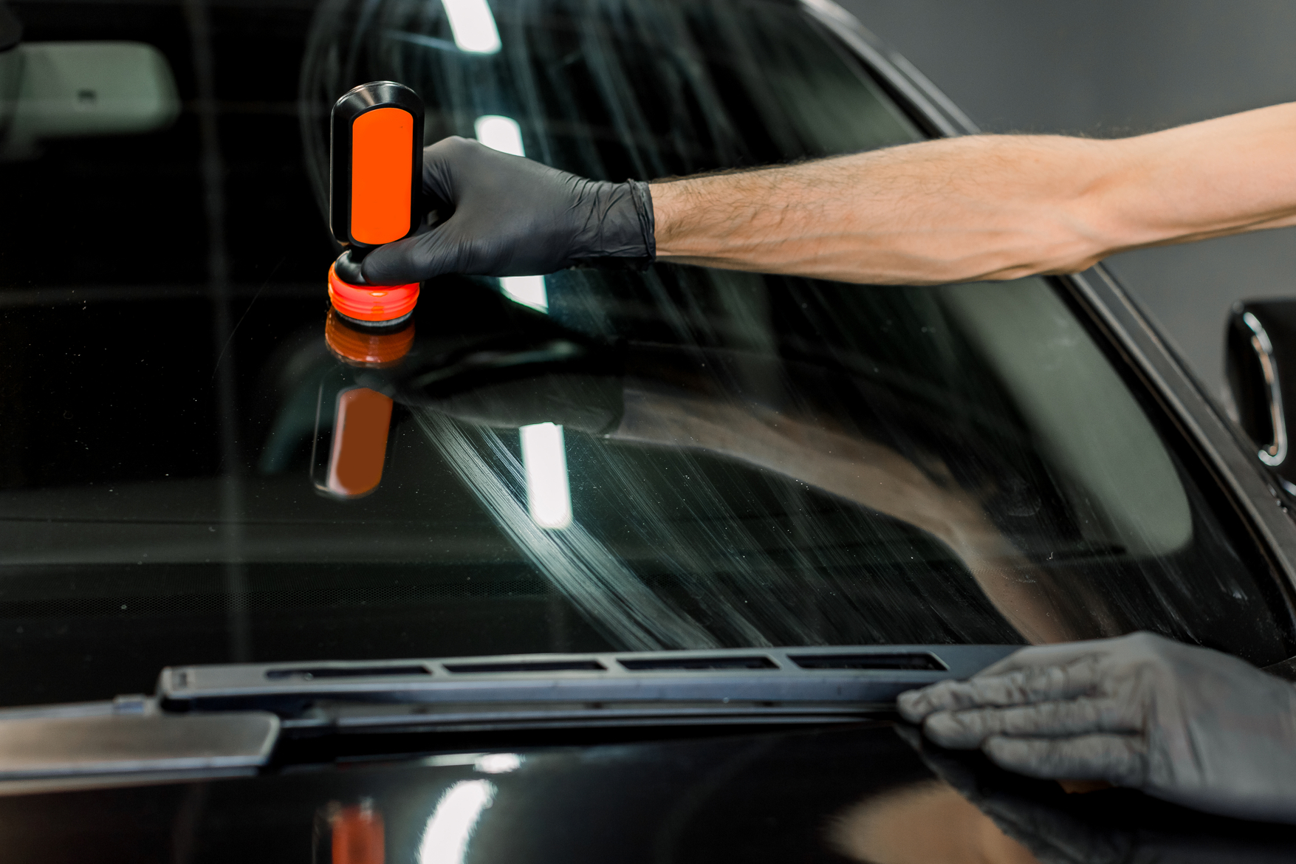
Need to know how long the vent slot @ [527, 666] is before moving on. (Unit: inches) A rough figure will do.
3 inches

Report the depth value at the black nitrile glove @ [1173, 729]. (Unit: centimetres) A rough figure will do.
81 centimetres

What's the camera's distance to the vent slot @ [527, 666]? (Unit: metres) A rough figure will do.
0.80 metres

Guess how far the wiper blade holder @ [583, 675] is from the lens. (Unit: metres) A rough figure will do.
0.79 metres

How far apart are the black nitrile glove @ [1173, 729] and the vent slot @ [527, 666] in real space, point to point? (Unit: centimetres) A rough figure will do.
32 centimetres

